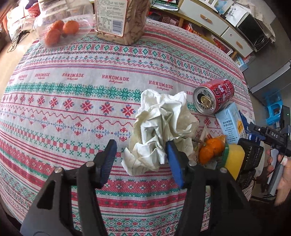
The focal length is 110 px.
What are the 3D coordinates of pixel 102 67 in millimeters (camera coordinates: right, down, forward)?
(-60, -75, 158)

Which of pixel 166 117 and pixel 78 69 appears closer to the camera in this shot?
pixel 166 117

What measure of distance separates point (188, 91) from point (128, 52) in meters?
0.128

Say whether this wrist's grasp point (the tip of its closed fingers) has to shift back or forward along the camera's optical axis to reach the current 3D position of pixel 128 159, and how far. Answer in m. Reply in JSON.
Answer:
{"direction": "back", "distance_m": 0.020}

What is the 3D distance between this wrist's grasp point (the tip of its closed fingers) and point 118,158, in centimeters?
3.3

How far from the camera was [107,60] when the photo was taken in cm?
16.4

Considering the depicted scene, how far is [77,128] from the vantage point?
126 mm

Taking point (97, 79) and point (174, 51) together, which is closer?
point (97, 79)

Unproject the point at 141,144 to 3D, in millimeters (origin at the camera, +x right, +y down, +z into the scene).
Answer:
(1, 31, 114)

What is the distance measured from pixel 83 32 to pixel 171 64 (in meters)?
0.207

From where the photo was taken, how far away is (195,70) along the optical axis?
0.678 ft

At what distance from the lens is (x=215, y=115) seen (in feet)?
0.603

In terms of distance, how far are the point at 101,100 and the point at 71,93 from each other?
48 millimetres

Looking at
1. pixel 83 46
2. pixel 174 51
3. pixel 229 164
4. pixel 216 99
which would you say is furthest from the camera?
pixel 174 51

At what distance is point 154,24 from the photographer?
0.732ft

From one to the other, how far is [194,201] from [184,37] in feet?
1.123

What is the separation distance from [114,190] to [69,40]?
0.932ft

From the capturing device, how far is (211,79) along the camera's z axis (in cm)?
21.2

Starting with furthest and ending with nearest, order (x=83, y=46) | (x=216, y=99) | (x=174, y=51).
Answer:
(x=174, y=51) → (x=83, y=46) → (x=216, y=99)

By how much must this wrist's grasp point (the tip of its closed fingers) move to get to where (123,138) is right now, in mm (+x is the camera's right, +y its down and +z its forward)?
(-21, -5, 4)

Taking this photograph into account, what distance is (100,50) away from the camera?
0.167 m

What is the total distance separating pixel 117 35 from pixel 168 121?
17.2cm

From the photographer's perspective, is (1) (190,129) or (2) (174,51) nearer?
(1) (190,129)

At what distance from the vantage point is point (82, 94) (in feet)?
0.458

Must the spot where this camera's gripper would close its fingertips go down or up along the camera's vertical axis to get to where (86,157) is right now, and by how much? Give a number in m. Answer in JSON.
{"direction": "down", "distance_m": 0.018}

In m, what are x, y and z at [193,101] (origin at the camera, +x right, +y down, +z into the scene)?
(0.091, -0.022, 0.180)

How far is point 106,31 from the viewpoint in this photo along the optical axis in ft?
0.518
